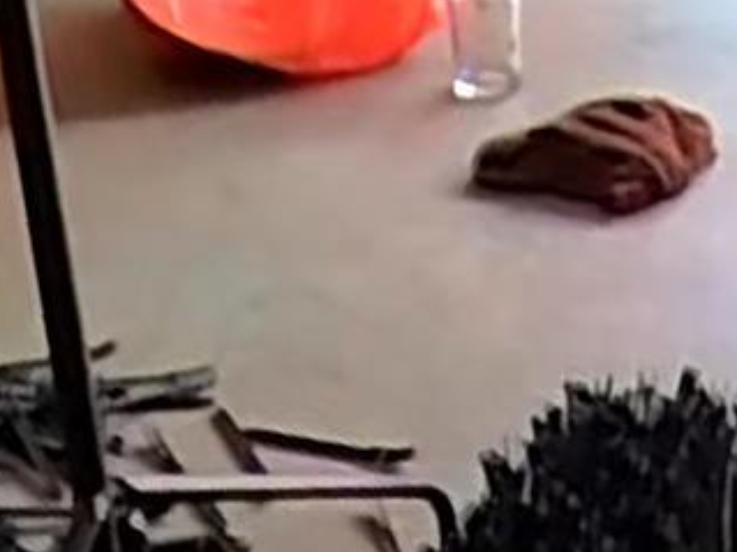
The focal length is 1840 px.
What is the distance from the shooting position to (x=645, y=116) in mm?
1118

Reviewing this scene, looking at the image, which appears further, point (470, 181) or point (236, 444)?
point (470, 181)

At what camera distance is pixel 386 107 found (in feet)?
4.12

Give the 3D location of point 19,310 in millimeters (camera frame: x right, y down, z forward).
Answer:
(-188, 19, 991)

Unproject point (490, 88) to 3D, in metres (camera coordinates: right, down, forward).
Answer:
(0.082, -0.126, 1.239)

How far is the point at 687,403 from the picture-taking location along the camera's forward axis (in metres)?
0.70

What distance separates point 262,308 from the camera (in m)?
1.03

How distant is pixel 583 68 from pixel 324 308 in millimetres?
320

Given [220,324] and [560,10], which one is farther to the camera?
[560,10]

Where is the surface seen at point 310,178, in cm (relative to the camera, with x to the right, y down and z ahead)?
(-3.6, -6.1, 115.8)

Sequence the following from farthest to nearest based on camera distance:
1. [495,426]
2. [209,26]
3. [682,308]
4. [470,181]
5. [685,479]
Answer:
[209,26] > [470,181] > [682,308] > [495,426] > [685,479]

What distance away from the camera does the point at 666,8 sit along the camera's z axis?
1.34 meters

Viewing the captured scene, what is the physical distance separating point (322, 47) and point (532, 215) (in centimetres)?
30.6

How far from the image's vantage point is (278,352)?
0.99 metres

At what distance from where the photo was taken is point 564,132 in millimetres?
1138

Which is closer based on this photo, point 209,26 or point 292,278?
point 292,278

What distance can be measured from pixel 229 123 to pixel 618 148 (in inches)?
11.00

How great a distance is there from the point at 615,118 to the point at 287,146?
21.9cm

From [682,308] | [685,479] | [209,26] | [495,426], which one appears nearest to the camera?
[685,479]

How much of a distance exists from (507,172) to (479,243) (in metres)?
0.09

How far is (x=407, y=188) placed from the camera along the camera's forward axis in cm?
113.8

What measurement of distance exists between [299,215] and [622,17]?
13.34 inches

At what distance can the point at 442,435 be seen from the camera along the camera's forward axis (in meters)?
0.90
